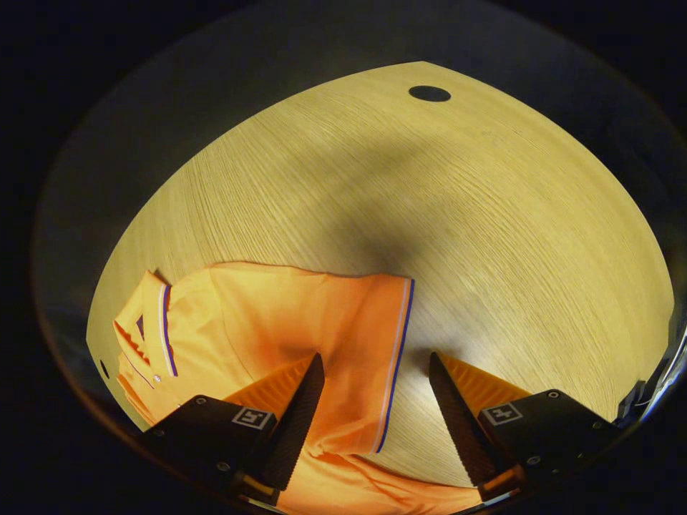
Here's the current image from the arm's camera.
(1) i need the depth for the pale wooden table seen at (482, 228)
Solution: approx. 14.1 centimetres
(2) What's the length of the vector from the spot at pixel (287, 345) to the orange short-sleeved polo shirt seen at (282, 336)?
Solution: approx. 0.8 centimetres
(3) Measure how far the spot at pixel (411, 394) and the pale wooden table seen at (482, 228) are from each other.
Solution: approx. 14.1 centimetres
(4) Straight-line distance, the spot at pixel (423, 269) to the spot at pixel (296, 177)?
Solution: approx. 13.0 centimetres
